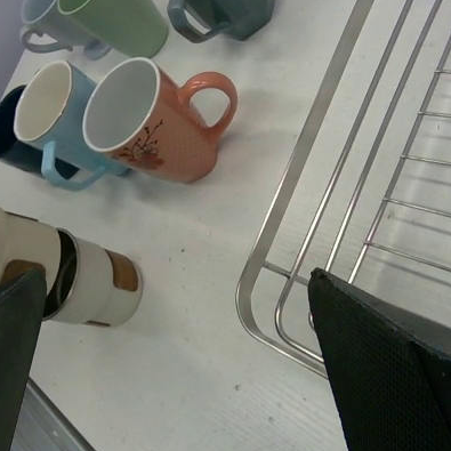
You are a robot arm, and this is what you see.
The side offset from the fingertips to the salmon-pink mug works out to 0.004 m to the left.
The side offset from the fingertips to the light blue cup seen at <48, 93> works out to 0.122 m to the left.
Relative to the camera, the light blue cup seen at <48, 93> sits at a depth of 0.426 m.
